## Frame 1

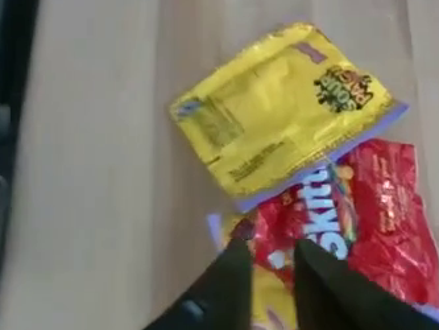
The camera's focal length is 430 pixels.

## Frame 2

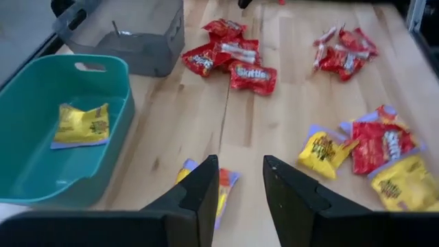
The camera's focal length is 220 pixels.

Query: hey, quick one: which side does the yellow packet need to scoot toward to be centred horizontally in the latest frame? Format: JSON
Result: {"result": "left"}
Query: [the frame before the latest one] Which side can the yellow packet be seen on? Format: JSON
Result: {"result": "right"}
